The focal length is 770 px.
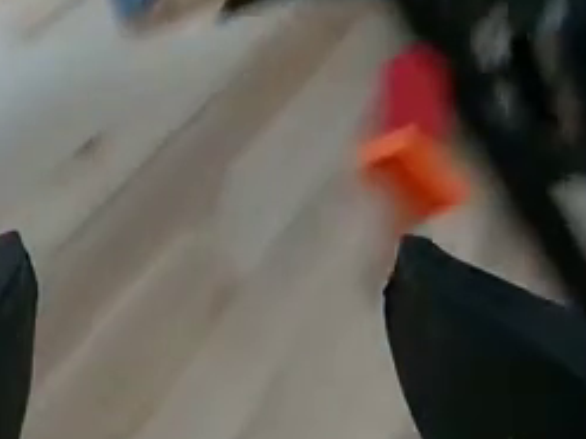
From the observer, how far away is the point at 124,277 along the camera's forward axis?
32.6 cm

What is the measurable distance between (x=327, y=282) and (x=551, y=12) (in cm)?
25.2

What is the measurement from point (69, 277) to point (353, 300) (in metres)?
0.20

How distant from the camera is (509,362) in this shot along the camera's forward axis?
0.08 meters

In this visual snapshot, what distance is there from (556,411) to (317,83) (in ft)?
1.38

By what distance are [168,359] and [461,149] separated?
0.36 metres

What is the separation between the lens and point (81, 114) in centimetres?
32.6

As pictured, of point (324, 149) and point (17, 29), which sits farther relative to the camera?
point (324, 149)

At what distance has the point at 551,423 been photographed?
7.7 centimetres

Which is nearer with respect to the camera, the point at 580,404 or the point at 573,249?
the point at 580,404

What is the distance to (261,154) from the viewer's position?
1.385ft

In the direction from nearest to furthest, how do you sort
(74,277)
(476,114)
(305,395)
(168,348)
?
(74,277) → (168,348) → (305,395) → (476,114)

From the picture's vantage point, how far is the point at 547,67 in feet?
0.77

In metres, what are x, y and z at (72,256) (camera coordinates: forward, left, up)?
(0.306, 0.091, -0.016)

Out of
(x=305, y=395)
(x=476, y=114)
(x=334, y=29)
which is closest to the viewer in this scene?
(x=305, y=395)

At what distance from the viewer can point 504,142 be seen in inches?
25.48

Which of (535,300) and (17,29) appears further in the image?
(17,29)

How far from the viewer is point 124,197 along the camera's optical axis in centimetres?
33.6

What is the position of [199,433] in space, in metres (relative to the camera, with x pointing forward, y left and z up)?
(0.341, 0.042, -0.093)

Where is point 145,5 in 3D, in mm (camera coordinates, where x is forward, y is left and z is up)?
(158, 31, 46)

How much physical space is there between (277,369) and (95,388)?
11.4cm

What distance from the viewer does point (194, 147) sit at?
1.250ft
